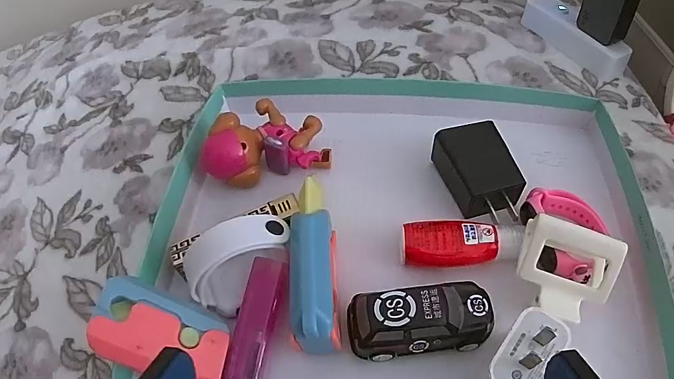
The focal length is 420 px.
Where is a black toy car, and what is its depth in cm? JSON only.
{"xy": [419, 319], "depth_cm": 18.9}
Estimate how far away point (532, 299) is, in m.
0.222
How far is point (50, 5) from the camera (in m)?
0.458
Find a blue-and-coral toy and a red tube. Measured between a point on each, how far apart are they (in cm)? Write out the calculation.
Blue-and-coral toy: at (313, 273), depth ≈ 19.2 cm
Red tube: at (445, 243), depth ≈ 22.0 cm
Offset across the image ≈ 6.7 cm
Depth offset = 22.0 − 19.2 = 2.8 cm
Straight-line distance = √(offset across the image² + depth offset²) = √(6.7² + 2.8²) = 7.3 cm
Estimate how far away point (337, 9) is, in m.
0.405
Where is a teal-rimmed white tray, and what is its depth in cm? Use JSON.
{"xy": [644, 218], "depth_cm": 22.2}
